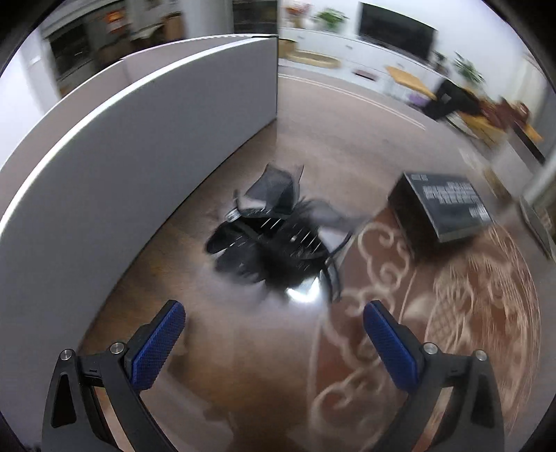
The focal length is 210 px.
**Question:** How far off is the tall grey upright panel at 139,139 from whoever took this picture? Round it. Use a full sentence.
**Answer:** The camera depth at the tall grey upright panel at 139,139 is 4 inches.

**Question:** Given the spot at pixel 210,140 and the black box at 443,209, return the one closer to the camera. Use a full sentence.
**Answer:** Of the two, the spot at pixel 210,140 and the black box at 443,209, the one nearest the camera is the black box at 443,209.

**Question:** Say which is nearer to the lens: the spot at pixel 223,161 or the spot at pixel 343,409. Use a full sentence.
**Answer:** Between the spot at pixel 223,161 and the spot at pixel 343,409, the lens is nearest to the spot at pixel 343,409.

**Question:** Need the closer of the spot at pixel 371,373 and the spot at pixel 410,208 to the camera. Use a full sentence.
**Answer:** Of the spot at pixel 410,208 and the spot at pixel 371,373, the one nearer the lens is the spot at pixel 371,373.

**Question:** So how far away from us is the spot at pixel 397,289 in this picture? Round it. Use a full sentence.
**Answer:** The range from the camera to the spot at pixel 397,289 is 5 inches.

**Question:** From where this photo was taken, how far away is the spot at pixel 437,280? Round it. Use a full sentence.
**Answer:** In camera coordinates, the spot at pixel 437,280 has a depth of 5 inches.

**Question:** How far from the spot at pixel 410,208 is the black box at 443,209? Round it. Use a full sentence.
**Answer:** The 3D distance between the black box at 443,209 and the spot at pixel 410,208 comes to 1 inch.

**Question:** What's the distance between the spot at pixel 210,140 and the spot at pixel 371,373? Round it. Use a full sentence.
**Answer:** The Euclidean distance from the spot at pixel 210,140 to the spot at pixel 371,373 measures 8 inches.

